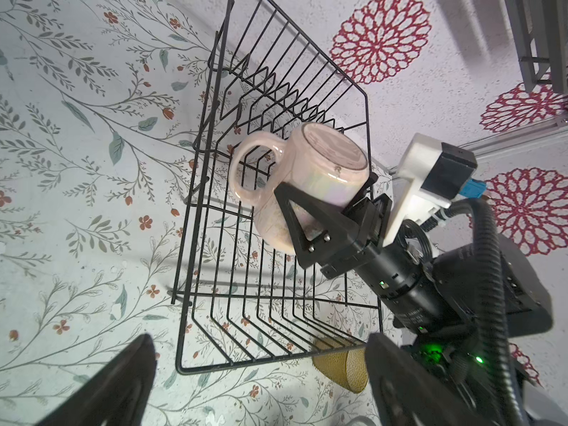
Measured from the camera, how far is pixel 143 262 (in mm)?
278

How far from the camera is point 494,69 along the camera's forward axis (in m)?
0.507

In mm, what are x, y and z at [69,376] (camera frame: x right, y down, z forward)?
(-210, 151, 217)

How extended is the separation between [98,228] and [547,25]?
581mm

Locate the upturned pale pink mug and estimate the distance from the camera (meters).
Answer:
(312, 173), 0.220 meters

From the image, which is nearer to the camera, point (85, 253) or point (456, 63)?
point (85, 253)

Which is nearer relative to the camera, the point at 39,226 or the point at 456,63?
the point at 39,226

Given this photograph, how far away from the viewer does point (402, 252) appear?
0.248m

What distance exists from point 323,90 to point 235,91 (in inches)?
9.35

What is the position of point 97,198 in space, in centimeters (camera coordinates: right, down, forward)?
(-21.3, -1.5, 25.4)

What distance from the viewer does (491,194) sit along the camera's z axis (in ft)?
2.273

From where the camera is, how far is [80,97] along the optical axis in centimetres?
25.7

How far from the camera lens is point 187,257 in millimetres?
317

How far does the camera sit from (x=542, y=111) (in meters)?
0.604

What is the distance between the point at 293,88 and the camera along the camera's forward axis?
53.1cm

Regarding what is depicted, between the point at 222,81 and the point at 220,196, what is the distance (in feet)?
0.633

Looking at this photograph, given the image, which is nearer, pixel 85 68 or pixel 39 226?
pixel 39 226

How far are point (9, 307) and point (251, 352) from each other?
0.930ft
